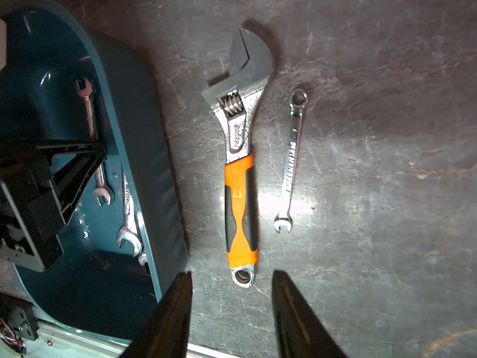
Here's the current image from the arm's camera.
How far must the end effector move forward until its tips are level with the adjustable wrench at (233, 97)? 10.0 centimeters.
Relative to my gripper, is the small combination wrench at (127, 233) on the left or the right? Left.
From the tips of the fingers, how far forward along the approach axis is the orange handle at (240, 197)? 8.3 centimeters.
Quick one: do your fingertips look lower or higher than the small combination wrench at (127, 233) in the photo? Lower.
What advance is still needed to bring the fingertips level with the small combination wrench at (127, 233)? 11.7 centimeters.
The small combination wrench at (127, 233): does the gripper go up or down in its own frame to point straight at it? Down.
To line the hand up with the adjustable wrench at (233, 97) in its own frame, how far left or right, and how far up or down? Right by 0.2 centimeters and up by 5.8 centimeters.
